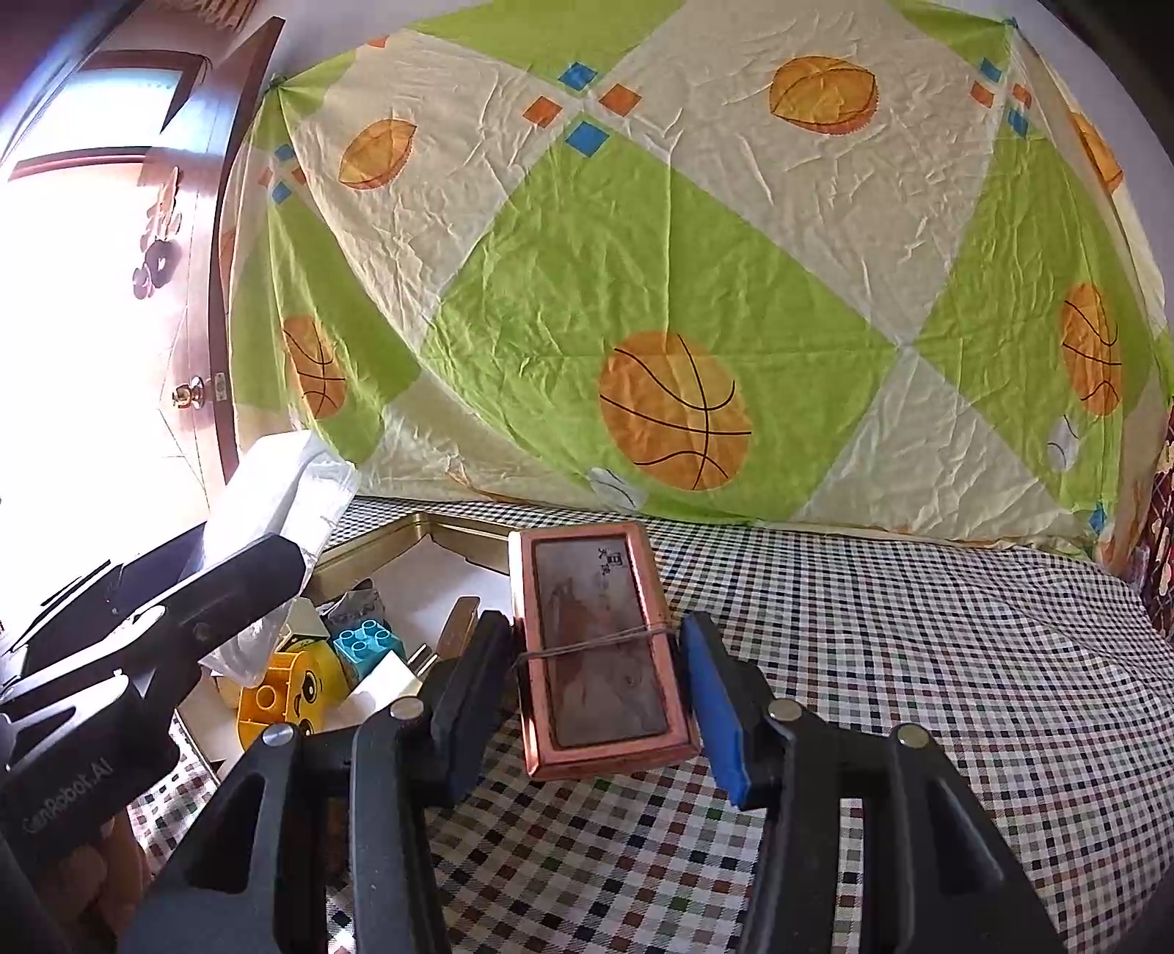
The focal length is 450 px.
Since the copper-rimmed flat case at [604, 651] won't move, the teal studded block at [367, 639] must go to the right in the image to meet it.
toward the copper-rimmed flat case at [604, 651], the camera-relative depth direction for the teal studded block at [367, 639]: closer
